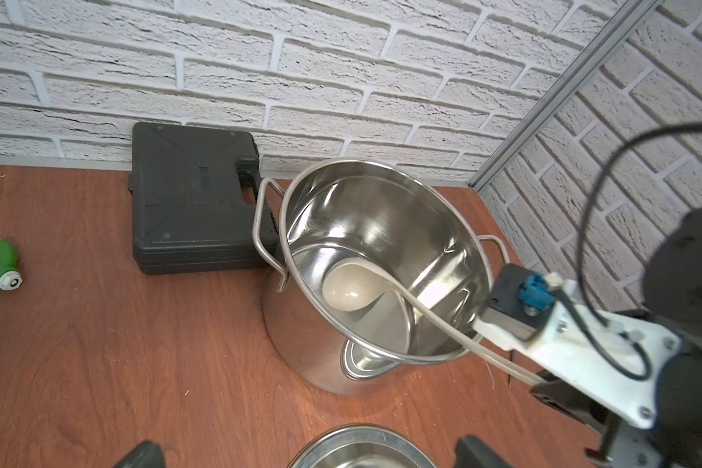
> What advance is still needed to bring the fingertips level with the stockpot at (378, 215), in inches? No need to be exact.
Close to 15 in.
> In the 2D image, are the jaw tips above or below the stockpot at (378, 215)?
In the 2D image, the jaw tips are below the stockpot at (378, 215).
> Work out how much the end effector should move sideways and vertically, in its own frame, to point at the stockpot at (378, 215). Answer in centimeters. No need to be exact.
The gripper should go 10 cm to the right and 5 cm down.
